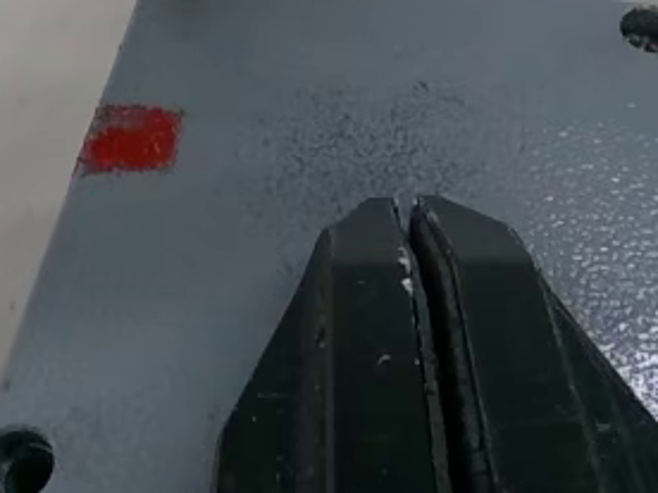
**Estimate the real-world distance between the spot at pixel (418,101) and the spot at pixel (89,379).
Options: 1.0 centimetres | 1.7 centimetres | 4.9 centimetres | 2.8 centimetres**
4.9 centimetres

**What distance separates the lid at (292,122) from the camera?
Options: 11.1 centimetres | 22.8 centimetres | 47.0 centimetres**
11.1 centimetres

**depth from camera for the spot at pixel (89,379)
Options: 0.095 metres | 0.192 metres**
0.095 metres

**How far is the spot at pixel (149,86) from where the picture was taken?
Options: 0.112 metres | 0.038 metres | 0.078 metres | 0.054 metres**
0.112 metres

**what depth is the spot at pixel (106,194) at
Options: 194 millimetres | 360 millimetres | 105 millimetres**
105 millimetres

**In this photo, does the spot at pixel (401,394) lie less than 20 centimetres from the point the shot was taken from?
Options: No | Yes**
Yes

